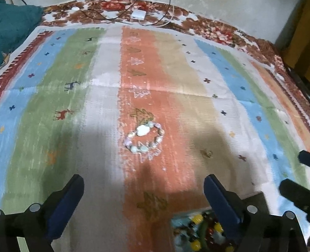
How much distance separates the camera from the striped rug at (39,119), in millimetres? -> I'd estimate 219 mm.
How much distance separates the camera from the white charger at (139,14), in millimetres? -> I'd estimate 663 mm.
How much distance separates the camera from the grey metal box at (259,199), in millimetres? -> I'd estimate 157 mm.
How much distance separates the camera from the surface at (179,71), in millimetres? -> I'd estimate 406 mm.
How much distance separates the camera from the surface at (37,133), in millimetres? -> I'd estimate 202 mm.
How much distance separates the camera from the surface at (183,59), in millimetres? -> I'd estimate 461 mm.
